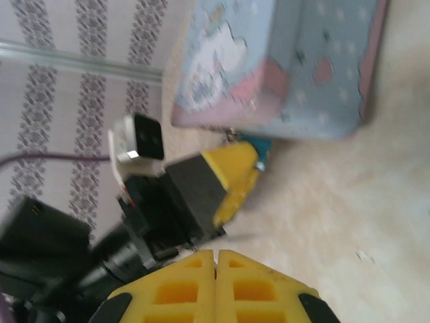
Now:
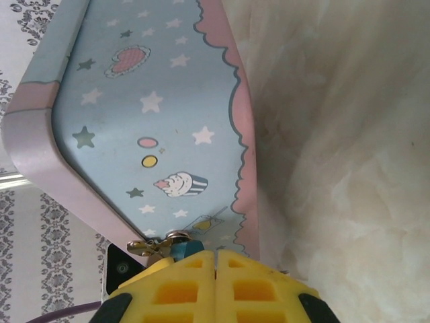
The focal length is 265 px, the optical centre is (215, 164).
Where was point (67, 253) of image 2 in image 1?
[45, 137]
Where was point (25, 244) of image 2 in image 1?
[4, 116]
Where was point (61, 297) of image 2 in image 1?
[32, 174]
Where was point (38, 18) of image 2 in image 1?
out of view
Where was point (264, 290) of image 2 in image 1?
on the gripper
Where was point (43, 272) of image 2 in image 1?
[18, 147]
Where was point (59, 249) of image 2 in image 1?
[38, 131]
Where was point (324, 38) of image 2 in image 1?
out of view
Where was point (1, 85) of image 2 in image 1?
out of view
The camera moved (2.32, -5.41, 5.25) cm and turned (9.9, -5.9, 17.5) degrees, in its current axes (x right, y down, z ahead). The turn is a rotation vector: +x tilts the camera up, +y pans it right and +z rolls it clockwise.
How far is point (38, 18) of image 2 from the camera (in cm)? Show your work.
Same point in image 1: out of view, so can't triangulate
Depth by eye ≈ 42.9 cm
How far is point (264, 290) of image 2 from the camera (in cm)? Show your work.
Same point in image 1: it moves with the camera, so can't triangulate
Depth by eye ≈ 7.1 cm
